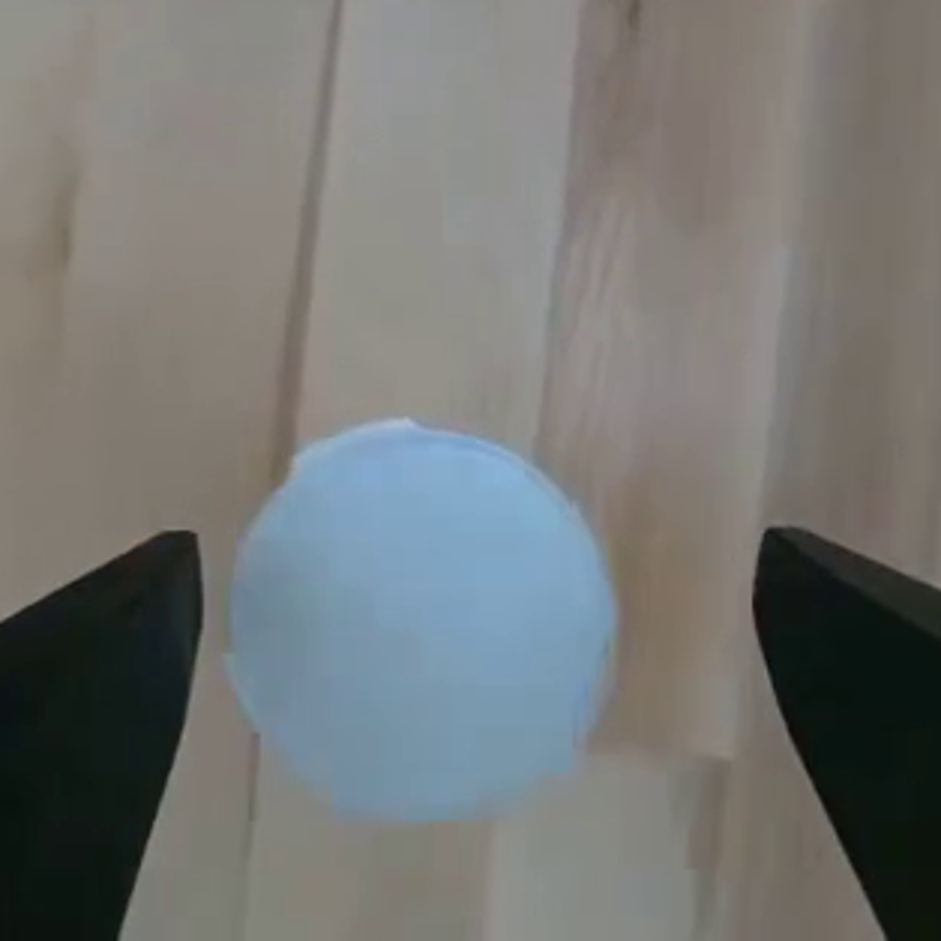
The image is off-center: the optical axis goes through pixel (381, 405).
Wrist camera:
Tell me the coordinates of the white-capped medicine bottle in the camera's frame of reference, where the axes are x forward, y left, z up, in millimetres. (110, -3, -25)
